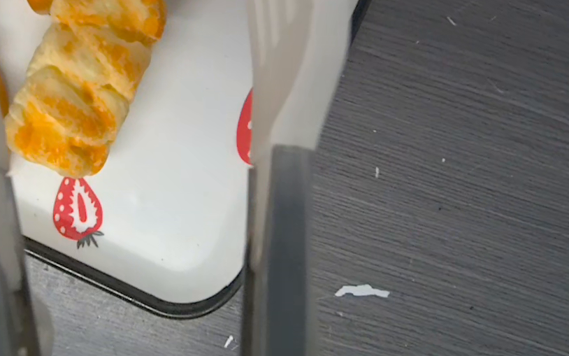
Could you tell me how far apart the strawberry tray located at (164, 236) and the twisted pastry located at (91, 70) really are? 11.0 cm
The twisted pastry located at (91, 70): more than 10 cm from the lens or not? Reply YES or NO. YES
Farther one, point (430, 91) or point (110, 201)? point (430, 91)
